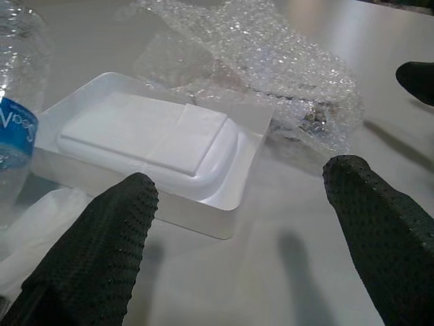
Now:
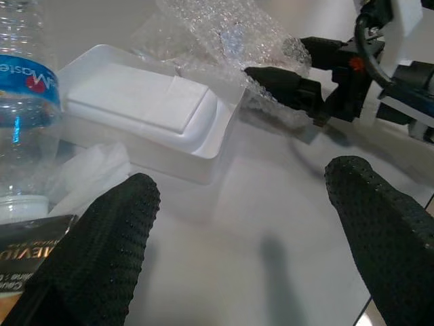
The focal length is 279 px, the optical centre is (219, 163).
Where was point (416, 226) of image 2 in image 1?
on the gripper
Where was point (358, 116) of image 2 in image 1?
moved
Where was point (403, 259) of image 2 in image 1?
on the gripper
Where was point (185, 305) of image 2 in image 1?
out of view
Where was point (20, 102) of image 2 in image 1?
out of view
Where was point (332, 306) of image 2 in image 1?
out of view
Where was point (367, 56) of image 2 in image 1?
moved
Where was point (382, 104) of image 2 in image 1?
moved
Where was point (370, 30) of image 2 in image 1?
moved
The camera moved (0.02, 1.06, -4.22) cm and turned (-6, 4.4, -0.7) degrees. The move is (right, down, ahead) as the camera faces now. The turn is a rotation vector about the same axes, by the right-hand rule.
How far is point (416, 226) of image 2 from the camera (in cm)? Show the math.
Match in image 1: it moves with the camera, so can't triangulate
Depth by eye: about 6.2 cm
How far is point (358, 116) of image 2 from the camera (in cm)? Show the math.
Match in image 1: it moved, so can't triangulate
Depth by eye: about 21.7 cm
